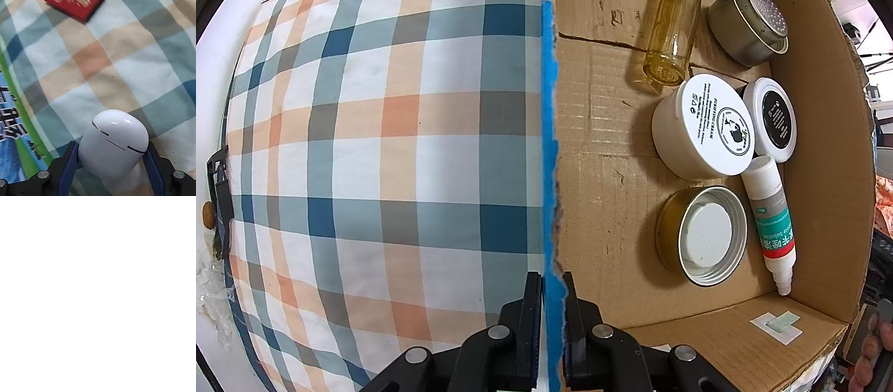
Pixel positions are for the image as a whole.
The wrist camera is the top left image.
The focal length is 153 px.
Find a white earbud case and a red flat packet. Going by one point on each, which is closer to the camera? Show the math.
White earbud case: at (114, 143), depth ≈ 10.2 cm
Red flat packet: at (74, 0), depth ≈ 13.4 cm
Depths: 10.2 < 13.4
Closer: white earbud case
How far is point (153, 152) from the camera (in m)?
0.099
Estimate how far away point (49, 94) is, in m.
0.156
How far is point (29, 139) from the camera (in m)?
0.149
